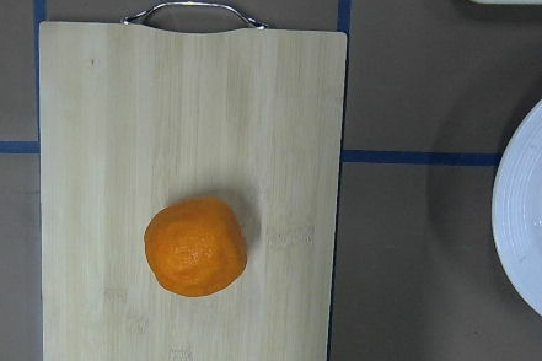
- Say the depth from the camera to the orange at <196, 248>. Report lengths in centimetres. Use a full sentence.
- Relative to the camera, the orange at <196, 248> sits at a depth of 40.3 centimetres.
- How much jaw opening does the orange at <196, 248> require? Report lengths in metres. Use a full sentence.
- The real width of the orange at <196, 248> is roughly 0.071 metres.
